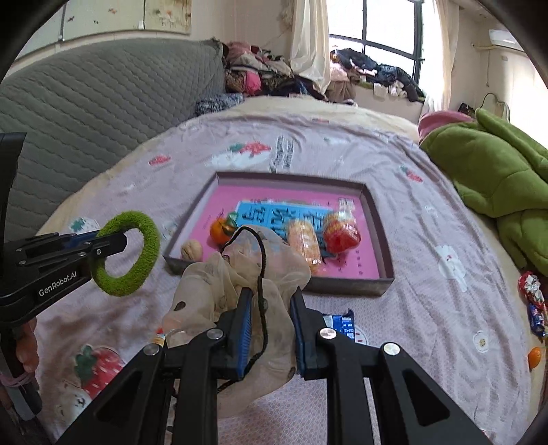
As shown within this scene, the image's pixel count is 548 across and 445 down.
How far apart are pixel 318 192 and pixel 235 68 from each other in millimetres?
1702

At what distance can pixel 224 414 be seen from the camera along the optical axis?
0.256ft

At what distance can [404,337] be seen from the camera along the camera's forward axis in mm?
193

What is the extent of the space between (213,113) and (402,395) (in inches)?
50.59

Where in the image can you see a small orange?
[534,356]

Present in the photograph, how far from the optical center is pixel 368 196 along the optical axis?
35.4cm

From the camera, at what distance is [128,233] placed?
30.8 centimetres

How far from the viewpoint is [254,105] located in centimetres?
109.2

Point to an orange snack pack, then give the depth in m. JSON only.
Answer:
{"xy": [305, 243], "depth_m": 0.267}

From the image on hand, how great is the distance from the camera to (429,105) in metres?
1.704

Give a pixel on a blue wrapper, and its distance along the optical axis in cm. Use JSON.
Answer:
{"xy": [341, 323], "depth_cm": 19.1}

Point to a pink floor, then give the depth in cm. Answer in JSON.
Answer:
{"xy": [366, 251], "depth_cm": 28.9}

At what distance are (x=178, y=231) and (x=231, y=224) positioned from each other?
8.2cm

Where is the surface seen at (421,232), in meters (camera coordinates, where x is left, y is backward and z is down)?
(-0.275, -0.315, -0.012)

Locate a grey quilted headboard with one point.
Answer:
(86,103)

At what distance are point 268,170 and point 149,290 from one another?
1.140 feet

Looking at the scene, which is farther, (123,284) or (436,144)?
(436,144)

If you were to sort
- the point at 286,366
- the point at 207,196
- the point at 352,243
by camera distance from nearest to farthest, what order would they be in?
the point at 286,366, the point at 352,243, the point at 207,196

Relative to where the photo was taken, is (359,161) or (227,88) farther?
(227,88)

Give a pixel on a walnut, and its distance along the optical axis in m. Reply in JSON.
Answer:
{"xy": [192, 250], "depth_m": 0.263}

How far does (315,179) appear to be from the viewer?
38.7cm

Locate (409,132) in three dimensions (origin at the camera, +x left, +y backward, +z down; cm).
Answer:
(-76.6, -87.2, -59.7)

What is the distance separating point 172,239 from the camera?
27.8 centimetres
